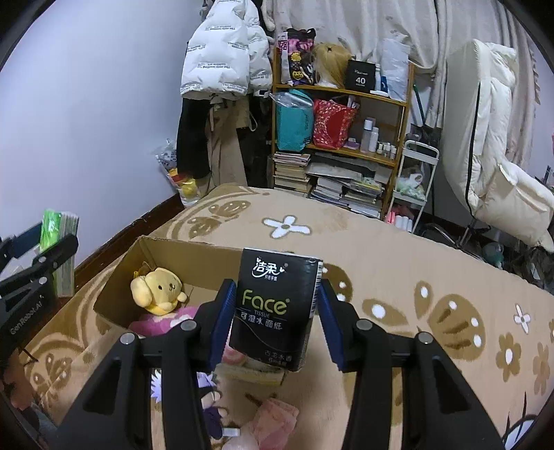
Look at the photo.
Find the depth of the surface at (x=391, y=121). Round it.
Approximately 1.00 m.
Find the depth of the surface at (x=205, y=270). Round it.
Approximately 0.31 m.
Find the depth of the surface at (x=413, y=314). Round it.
Approximately 0.30 m.
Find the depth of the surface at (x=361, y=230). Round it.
Approximately 0.50 m.
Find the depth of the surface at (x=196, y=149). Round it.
Approximately 1.02 m.
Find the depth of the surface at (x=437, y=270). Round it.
Approximately 0.38 m.
